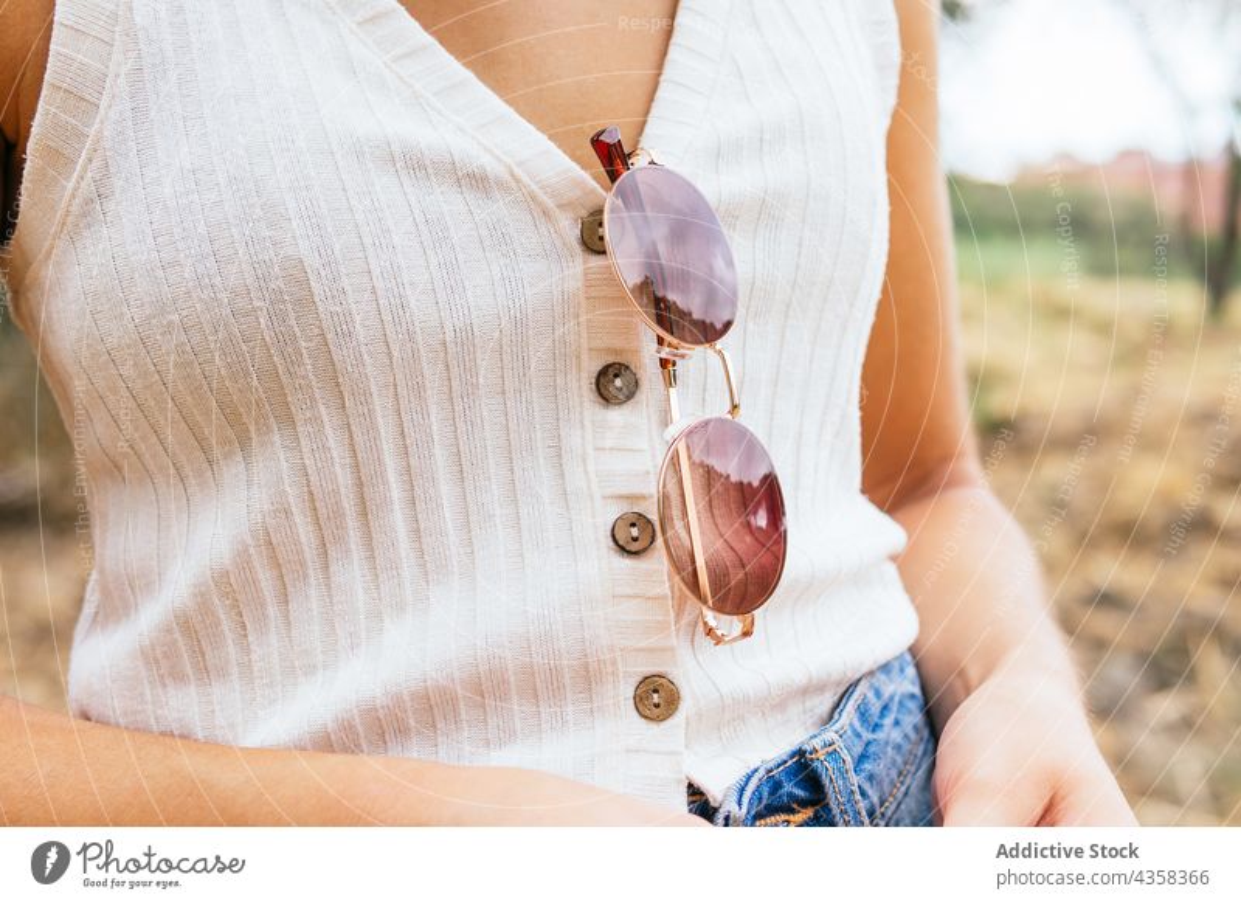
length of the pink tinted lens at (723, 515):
5.1 centimetres
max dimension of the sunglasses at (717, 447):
13.7 centimetres
